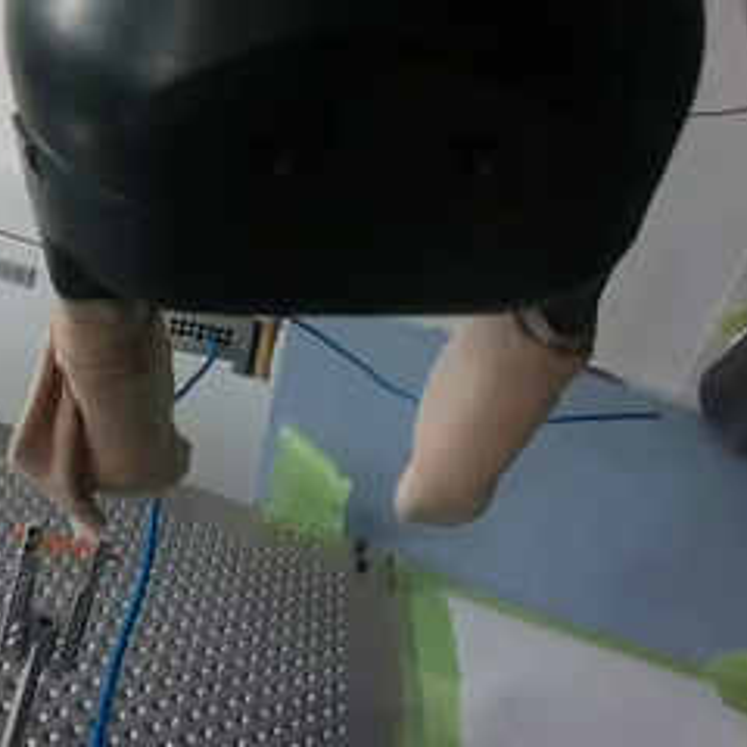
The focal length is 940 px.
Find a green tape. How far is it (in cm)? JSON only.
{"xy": [312, 487], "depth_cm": 83.7}
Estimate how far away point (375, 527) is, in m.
0.848
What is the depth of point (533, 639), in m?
0.760
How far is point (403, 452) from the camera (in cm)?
97.7
